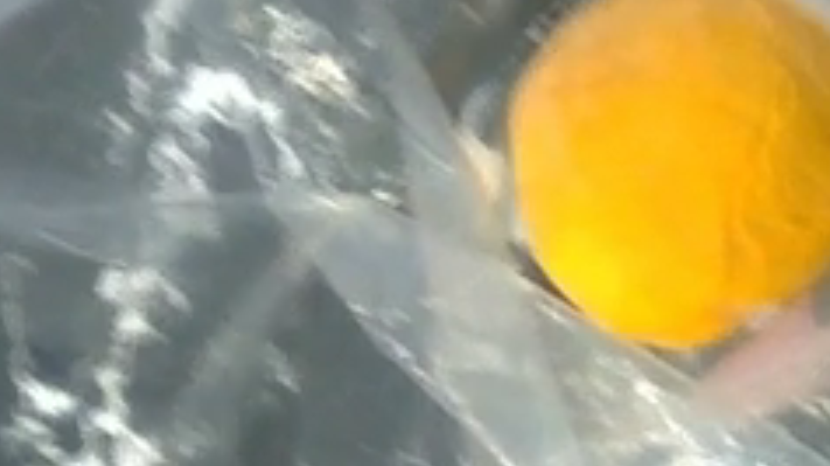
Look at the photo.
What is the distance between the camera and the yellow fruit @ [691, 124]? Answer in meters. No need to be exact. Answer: Approximately 0.22 m.
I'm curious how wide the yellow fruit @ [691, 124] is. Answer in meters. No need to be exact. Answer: Approximately 0.06 m.
